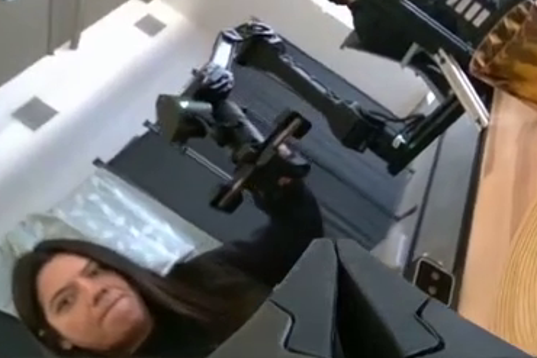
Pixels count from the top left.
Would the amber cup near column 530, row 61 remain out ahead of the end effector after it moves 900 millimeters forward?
no
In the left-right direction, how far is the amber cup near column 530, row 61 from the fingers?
0.218 meters right
